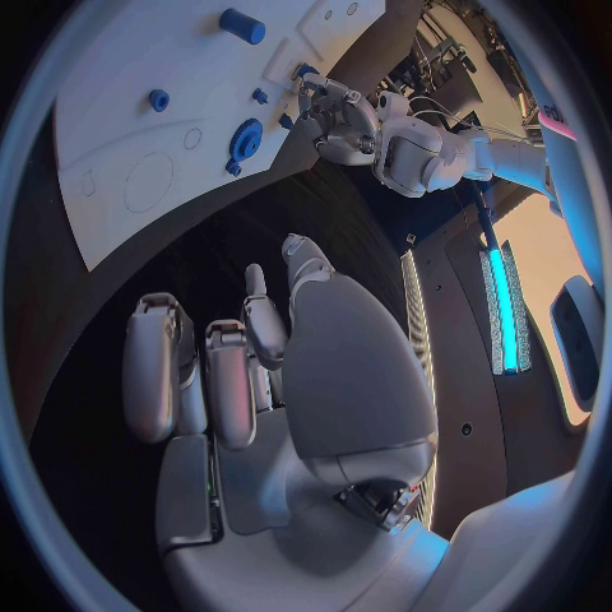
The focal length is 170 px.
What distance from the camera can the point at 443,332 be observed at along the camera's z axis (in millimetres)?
1380

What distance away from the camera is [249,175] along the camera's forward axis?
340 mm

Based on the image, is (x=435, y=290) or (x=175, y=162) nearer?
(x=175, y=162)

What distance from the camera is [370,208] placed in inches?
85.78

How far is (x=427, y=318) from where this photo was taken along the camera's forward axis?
1.601 meters

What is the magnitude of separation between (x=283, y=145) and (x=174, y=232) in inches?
12.00

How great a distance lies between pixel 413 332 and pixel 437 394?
25.49 inches

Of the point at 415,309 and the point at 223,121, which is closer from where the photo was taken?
the point at 223,121

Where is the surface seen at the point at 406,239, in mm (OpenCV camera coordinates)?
(1571, -804, 2239)

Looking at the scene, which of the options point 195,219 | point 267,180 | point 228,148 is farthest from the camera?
point 267,180

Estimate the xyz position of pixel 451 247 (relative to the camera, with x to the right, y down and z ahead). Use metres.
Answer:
(2.050, -0.632, 1.767)

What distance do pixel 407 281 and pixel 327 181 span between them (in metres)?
1.517

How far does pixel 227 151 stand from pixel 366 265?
1564mm

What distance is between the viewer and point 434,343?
4.602ft

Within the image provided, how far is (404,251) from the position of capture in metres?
2.304

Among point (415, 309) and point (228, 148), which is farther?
point (415, 309)

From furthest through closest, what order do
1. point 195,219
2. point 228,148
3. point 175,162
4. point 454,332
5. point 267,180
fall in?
1. point 454,332
2. point 267,180
3. point 195,219
4. point 228,148
5. point 175,162

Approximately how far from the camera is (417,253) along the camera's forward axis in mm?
2209

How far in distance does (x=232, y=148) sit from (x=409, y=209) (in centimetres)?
270.6

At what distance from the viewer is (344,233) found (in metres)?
1.508

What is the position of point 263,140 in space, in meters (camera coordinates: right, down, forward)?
(-0.071, -0.247, 0.261)

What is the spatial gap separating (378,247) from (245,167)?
201.3 cm

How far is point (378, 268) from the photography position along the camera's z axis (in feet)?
5.684
